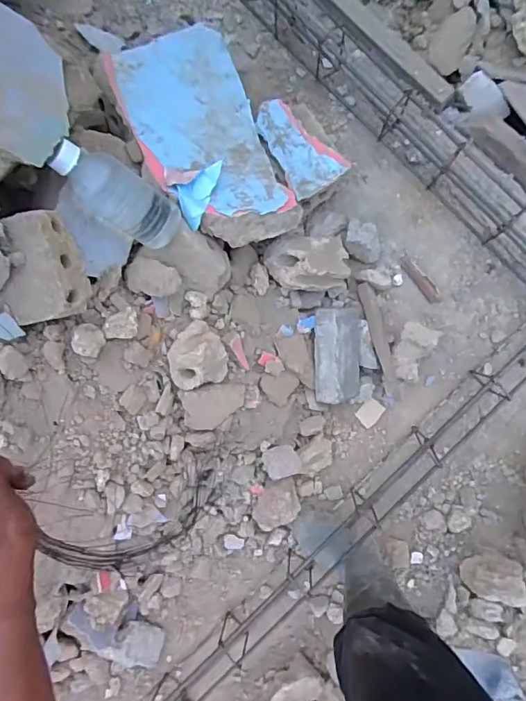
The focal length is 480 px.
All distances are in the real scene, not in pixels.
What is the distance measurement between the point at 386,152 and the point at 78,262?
80.4 cm

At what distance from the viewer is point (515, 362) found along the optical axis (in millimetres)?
1150

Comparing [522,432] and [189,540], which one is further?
[522,432]

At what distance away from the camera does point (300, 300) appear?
1.10 meters

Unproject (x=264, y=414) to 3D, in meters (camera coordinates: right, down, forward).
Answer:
(0.004, 0.134, 1.006)

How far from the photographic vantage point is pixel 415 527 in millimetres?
1122

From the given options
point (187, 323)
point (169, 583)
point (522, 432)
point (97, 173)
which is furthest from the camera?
point (522, 432)

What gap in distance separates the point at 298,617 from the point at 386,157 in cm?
113.8

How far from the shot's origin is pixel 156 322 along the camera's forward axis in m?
0.93

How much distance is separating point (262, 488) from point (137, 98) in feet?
2.79

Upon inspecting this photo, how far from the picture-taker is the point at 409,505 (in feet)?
3.72

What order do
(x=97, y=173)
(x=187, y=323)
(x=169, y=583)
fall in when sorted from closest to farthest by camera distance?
1. (x=97, y=173)
2. (x=187, y=323)
3. (x=169, y=583)

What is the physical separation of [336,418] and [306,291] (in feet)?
1.02

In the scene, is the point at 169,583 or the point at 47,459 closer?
the point at 47,459

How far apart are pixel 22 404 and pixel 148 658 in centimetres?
64.8

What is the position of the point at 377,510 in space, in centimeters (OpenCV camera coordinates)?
(26.8, 37.5, 111.7)

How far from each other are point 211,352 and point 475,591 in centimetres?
75.8

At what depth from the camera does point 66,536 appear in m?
0.86

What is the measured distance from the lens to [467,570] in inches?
41.64

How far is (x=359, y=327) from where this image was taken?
109.5 centimetres

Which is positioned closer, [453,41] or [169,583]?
[169,583]

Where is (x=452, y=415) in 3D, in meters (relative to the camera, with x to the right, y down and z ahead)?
(0.446, 0.153, 1.124)

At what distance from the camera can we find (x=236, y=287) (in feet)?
3.39
